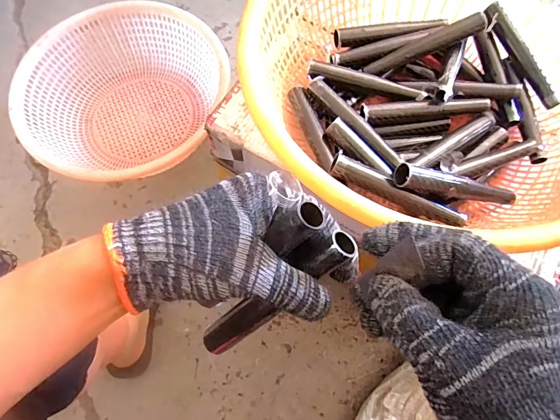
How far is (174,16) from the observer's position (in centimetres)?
76.1

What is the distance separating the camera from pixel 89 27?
77.4cm

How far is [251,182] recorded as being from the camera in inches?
8.40

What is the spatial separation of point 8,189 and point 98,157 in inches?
7.32

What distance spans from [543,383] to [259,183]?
0.159 metres

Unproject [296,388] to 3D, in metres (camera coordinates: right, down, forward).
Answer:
(0.028, 0.306, 0.632)

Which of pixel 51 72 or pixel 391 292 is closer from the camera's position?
pixel 391 292

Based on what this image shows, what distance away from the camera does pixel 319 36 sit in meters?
0.494

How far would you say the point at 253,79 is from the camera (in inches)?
13.58

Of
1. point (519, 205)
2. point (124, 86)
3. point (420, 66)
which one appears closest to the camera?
point (519, 205)

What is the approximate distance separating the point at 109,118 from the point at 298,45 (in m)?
0.530

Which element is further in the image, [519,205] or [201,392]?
[201,392]

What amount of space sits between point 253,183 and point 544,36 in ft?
1.476

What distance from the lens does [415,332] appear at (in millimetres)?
168

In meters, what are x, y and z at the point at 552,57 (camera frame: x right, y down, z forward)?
(0.326, -0.182, 0.442)

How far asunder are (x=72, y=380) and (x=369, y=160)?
0.368 meters

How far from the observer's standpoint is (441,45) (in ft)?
1.477

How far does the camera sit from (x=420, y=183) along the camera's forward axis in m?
0.361

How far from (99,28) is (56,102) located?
0.182 metres

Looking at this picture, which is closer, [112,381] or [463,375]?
[463,375]

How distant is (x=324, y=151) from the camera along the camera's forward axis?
0.403m

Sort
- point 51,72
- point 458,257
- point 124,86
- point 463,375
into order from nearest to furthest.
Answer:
point 463,375 < point 458,257 < point 51,72 < point 124,86

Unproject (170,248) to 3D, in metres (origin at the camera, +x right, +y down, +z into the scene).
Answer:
(-0.056, 0.020, 0.189)
